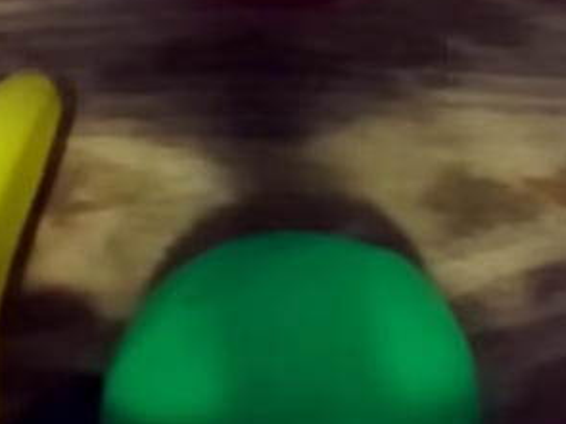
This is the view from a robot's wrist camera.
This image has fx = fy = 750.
Of the green toy pear at (292, 396) and point (565, 367), the camera is closer to the green toy pear at (292, 396).
Checking point (359, 284) against point (2, 31), the one with less depth is point (359, 284).
Judging by eye, point (219, 89) is 154 mm from the camera.
The estimated depth of point (338, 330) from the camera is 110 mm.
The camera is separated from point (183, 133) by 154 mm.
The camera sees point (188, 144) at a depth of 154 mm.
